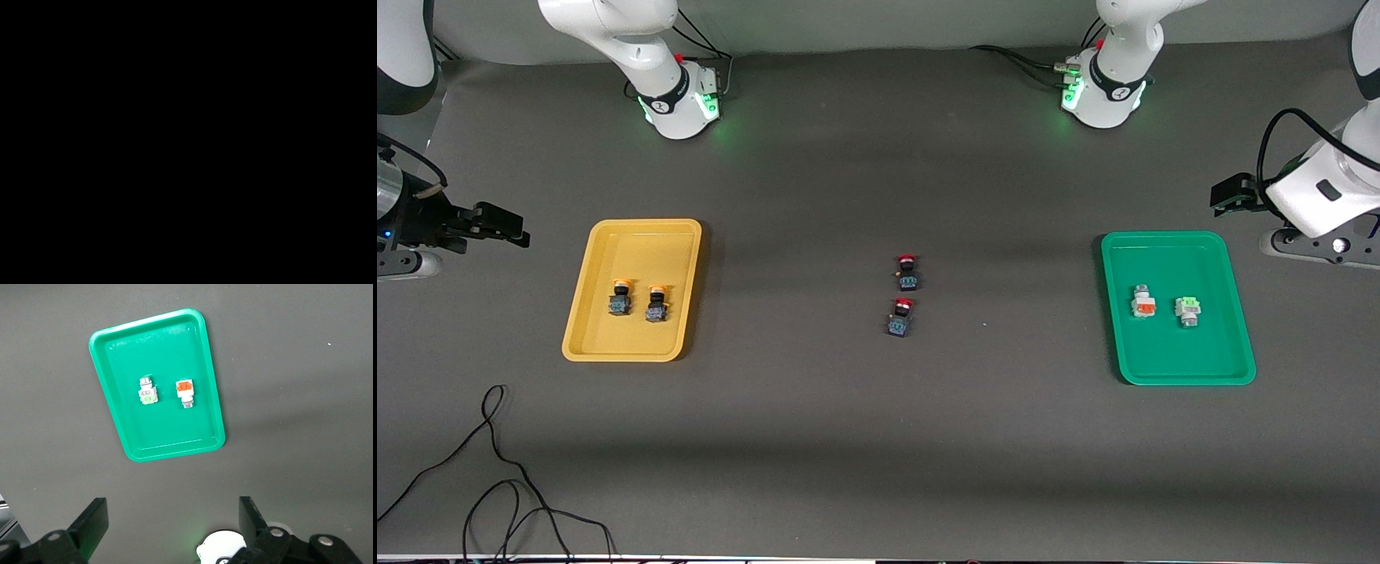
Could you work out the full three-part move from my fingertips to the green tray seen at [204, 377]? Right 4.7 cm, up 14.4 cm, forward 38.2 cm
